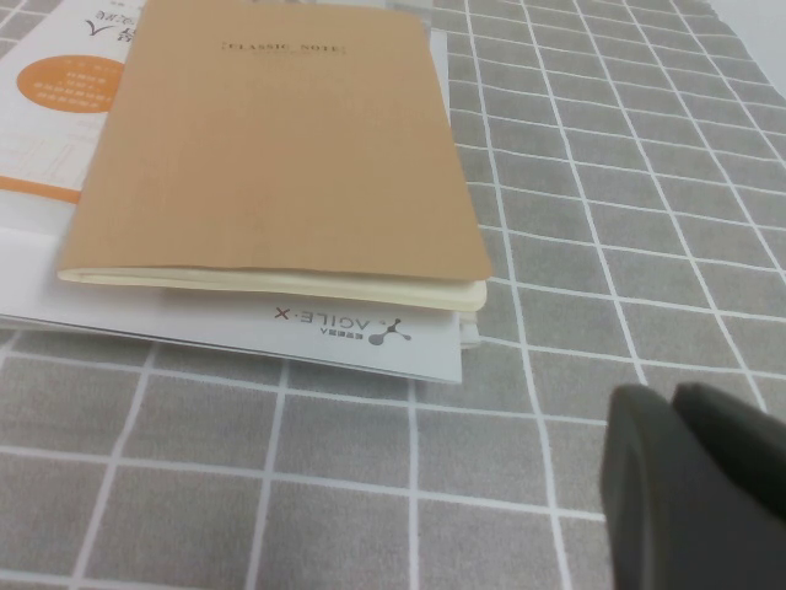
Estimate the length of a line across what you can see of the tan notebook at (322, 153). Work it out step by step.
Real span ≈ 13.9 cm
Opposite edges: (102, 133), (460, 167)
Apparent span = √((460 - 102)² + (167 - 133)²) = 360 px
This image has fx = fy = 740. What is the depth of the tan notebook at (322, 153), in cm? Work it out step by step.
Depth = focal length · real span / apparent span = 740 · 13.9 / 360 = 28.6 cm
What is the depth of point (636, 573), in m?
0.10
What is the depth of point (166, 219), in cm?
25.1
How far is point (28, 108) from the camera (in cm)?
29.8
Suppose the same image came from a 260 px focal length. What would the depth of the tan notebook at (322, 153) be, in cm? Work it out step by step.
Depth = focal length · real span / apparent span = 260 · 13.9 / 360 = 10.0 cm
